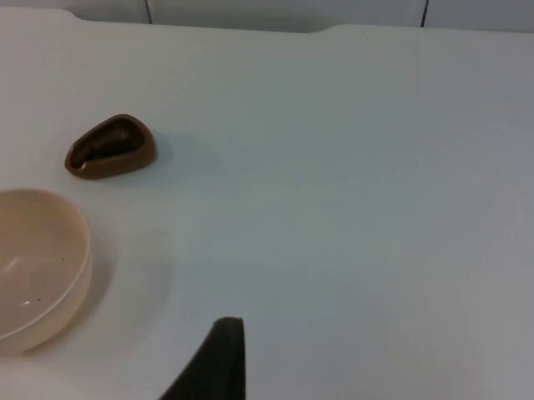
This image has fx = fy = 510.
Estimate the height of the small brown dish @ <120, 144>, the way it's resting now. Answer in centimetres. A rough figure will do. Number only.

4

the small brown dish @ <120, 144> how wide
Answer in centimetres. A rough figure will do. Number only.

6

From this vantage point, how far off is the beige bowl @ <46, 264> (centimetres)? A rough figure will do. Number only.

47

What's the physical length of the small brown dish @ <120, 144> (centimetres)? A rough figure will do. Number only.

9

